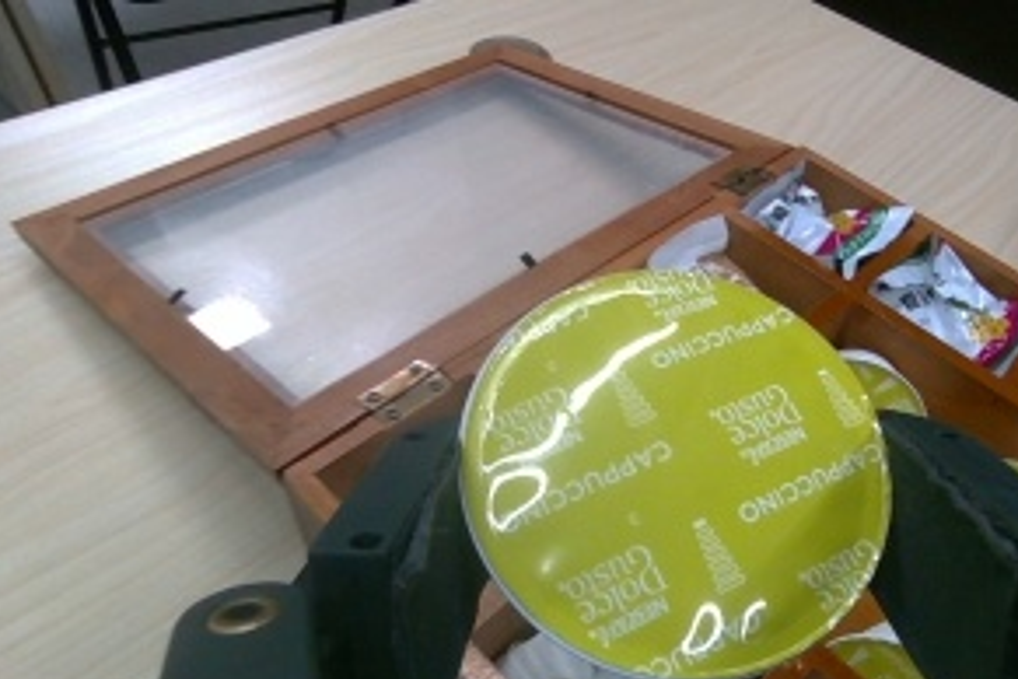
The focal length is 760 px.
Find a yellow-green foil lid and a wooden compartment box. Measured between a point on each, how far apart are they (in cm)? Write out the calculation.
Yellow-green foil lid: at (676, 481), depth ~ 9.1 cm
Wooden compartment box: at (383, 278), depth ~ 31.7 cm
Gap across the image ~ 12.1 cm
Depth gap = 31.7 - 9.1 = 22.6 cm
Distance = sqrt(gap across the image**2 + depth gap**2) = sqrt(12.1**2 + 22.6**2) = 25.6 cm
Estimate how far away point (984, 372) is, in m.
0.26
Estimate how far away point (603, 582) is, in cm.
8.7
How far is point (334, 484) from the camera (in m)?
0.21
